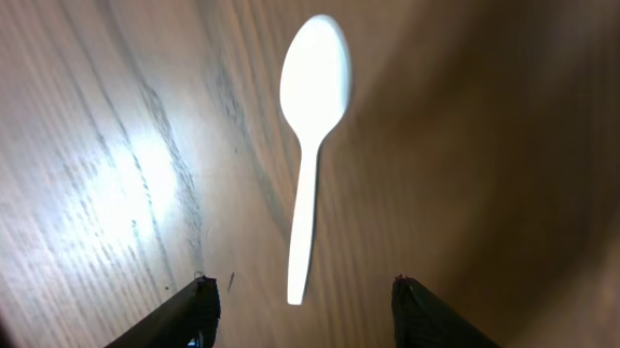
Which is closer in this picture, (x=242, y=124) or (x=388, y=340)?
(x=242, y=124)

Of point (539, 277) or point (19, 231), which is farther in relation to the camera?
point (539, 277)

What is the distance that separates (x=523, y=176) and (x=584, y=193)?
0.042 metres

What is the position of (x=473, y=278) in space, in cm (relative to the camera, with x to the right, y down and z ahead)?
(10.4, 6.6, 22.3)

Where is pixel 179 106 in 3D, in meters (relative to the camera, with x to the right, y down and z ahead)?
(-0.070, -0.036, 0.186)

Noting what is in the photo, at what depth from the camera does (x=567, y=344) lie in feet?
0.790

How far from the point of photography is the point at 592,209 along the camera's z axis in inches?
8.48

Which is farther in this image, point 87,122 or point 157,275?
point 157,275

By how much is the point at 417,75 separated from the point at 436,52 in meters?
0.015

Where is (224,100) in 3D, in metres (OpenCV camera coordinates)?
(-0.046, -0.039, 0.187)

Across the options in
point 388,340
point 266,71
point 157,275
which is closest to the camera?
point 266,71

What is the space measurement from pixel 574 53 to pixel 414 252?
14.0 centimetres

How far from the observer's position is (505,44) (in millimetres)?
187

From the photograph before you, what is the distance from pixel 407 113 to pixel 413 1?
5.7 centimetres

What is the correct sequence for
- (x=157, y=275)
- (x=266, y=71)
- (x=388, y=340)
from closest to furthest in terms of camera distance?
(x=266, y=71) < (x=157, y=275) < (x=388, y=340)

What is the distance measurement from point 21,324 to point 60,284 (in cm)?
4.2

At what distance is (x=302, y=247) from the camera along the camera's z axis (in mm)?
209

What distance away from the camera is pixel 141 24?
17.4 cm

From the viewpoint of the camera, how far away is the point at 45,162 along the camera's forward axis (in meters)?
0.190

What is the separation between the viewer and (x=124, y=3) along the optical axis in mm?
171

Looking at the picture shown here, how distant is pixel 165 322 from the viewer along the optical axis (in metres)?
0.066

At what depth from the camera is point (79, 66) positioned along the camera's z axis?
178 mm

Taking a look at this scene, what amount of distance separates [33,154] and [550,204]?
0.301m
